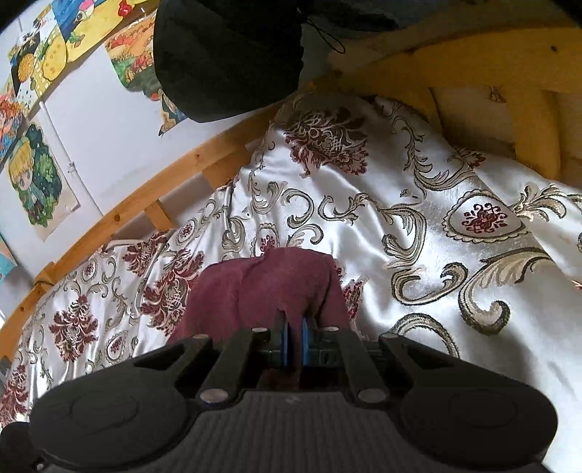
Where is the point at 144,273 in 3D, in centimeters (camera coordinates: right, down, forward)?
(-34.2, 4.7, 54.9)

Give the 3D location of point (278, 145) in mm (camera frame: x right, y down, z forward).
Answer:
(-28, -185, 441)

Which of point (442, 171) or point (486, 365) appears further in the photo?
point (442, 171)

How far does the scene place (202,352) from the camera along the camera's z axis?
0.077m

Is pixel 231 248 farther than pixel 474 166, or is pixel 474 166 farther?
pixel 231 248

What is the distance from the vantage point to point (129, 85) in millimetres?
511

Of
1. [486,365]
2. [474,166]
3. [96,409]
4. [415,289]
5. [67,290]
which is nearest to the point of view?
[96,409]

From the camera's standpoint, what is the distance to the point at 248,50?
274 mm

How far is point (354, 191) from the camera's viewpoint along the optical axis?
290 mm

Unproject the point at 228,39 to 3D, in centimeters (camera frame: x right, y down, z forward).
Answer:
(-8.4, -27.1, 25.8)

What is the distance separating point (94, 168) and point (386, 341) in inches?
33.10

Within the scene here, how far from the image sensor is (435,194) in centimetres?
23.2

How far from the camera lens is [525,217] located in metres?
0.149

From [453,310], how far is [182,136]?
698mm

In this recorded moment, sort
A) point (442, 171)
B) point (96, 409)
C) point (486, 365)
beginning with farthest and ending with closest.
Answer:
point (442, 171), point (486, 365), point (96, 409)

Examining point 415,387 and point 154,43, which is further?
point 154,43

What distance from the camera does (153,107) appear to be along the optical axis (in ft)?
1.836

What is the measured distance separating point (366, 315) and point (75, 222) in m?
0.897

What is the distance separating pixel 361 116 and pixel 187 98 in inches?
10.77

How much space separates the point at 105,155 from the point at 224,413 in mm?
807

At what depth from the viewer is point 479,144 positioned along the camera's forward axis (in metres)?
0.242

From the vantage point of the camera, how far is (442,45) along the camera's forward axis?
0.597ft

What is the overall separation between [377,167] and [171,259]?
410 millimetres
